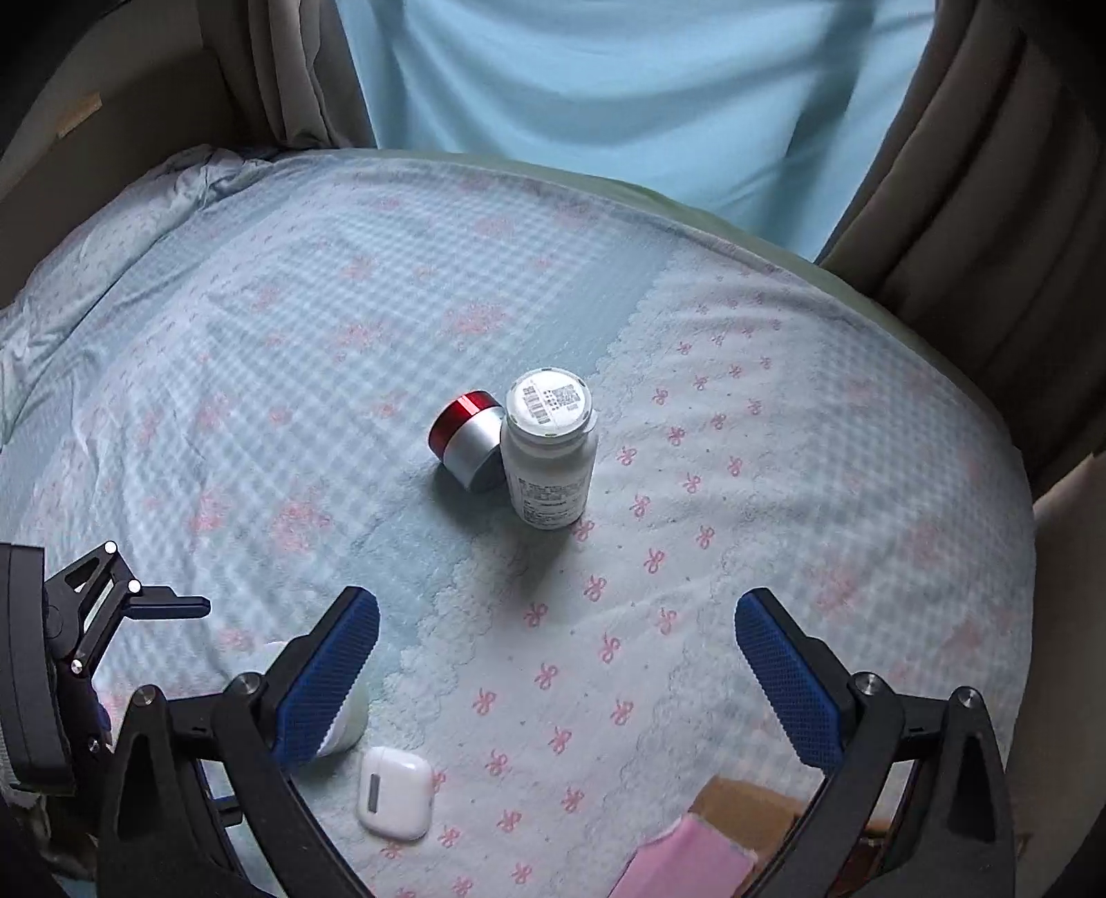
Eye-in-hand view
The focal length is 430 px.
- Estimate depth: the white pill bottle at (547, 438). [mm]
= 182
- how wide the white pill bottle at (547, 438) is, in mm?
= 47
